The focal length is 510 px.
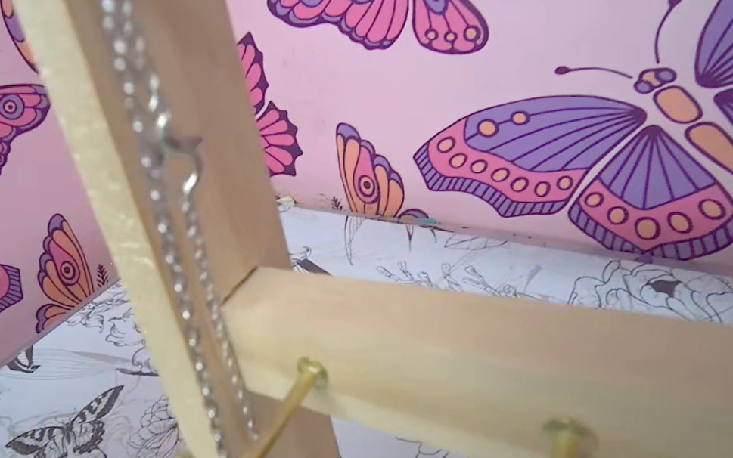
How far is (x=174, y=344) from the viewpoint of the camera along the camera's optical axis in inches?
3.39

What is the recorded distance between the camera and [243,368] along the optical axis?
0.314 feet

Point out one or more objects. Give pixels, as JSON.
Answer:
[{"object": "necklace", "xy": [153, 161]}, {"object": "gold hook", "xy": [272, 430]}]

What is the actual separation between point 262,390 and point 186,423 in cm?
1.7

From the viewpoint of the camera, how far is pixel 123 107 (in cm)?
7.2

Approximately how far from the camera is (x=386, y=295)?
90mm

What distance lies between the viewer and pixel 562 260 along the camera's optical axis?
39.4 centimetres

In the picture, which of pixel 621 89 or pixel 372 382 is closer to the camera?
pixel 372 382

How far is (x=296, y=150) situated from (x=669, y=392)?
507 mm

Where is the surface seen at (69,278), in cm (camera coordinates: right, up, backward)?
(-33.2, -4.9, -51.4)

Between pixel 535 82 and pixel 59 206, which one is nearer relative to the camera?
pixel 535 82

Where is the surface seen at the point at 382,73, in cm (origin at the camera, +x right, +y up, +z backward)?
(0.8, 12.0, -46.5)

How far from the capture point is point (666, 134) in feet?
1.252

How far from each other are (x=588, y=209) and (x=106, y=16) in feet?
1.323

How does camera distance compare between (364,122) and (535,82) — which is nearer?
(535,82)

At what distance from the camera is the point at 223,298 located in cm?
9.5

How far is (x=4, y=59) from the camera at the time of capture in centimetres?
44.2

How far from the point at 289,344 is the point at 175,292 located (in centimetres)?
2.2
